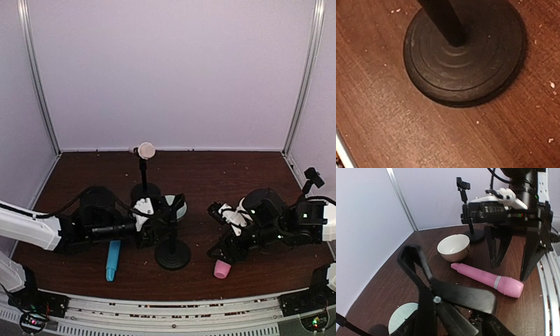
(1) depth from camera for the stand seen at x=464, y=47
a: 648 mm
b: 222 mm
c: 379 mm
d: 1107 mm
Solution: b: 222 mm
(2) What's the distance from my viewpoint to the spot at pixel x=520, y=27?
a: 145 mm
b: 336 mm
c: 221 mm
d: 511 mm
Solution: c: 221 mm
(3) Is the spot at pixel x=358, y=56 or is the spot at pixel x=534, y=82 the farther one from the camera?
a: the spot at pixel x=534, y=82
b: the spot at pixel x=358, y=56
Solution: b: the spot at pixel x=358, y=56
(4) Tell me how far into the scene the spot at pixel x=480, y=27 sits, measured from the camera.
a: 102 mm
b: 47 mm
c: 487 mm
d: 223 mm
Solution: d: 223 mm
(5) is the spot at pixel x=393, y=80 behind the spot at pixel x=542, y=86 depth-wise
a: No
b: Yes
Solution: b: Yes
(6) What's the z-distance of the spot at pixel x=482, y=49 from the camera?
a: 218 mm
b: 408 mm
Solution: a: 218 mm
